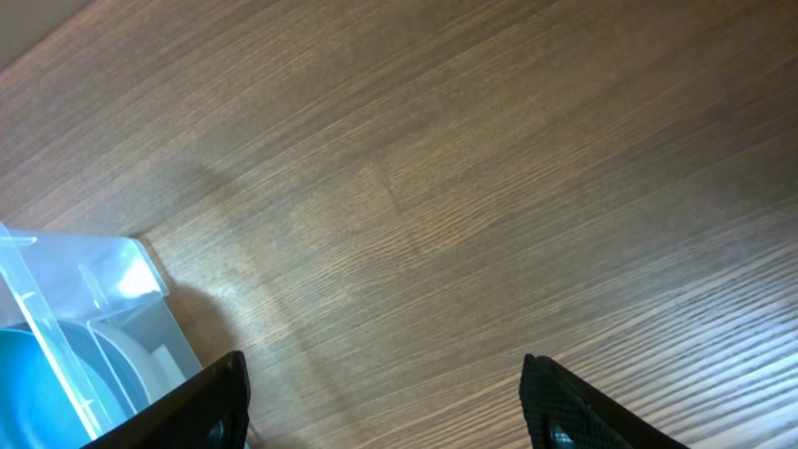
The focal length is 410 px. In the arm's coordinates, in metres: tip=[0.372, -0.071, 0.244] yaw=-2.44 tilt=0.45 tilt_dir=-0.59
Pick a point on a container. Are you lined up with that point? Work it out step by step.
Container: pixel (84, 291)
Spot straight below the gripper: (436, 264)
Error right in the picture ≈ -0.265 m
Error up in the picture ≈ -0.018 m
Picture right, in the arm's axes = (cos(yaw), sin(yaw)) = (cos(-2.44), sin(-2.44)) = (-0.764, -0.645)
Picture up, in the arm's axes = (-sin(yaw), cos(yaw)) = (0.645, -0.764)
Move = error right × picture right + error up × picture up = -0.265 × (-0.764, -0.645) + (-0.018) × (0.645, -0.764) = (0.191, 0.185) m
New position = tip + move = (0.372, -0.071) + (0.191, 0.185) = (0.563, 0.114) m
Length of the move = √(0.191² + 0.185²) = 0.266 m
Lined up (within 0.02 m)? 0.266 ≥ 0.02, so no
